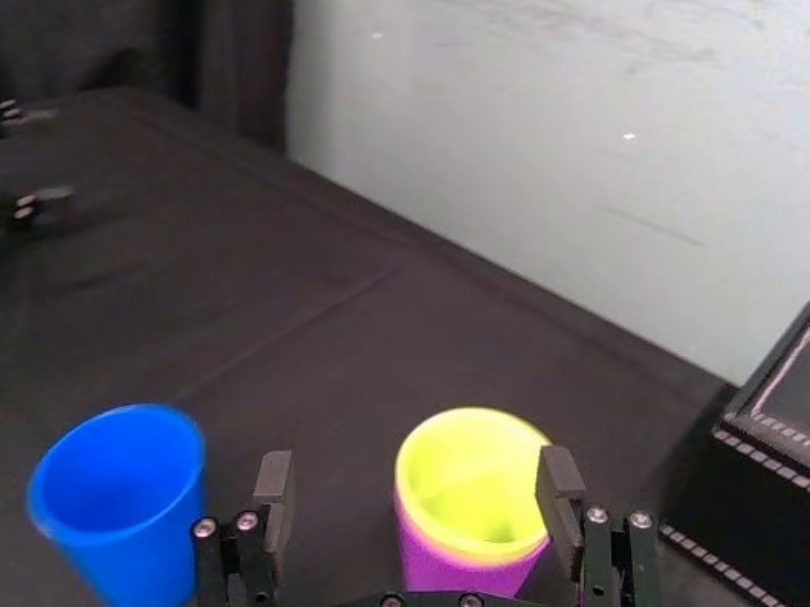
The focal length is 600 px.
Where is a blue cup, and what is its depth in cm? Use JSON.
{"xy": [119, 505], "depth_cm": 28.1}
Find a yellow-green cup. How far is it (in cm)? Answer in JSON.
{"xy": [471, 488], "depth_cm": 27.6}
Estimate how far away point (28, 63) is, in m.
0.781
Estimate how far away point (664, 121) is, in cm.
61.9
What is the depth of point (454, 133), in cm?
82.8
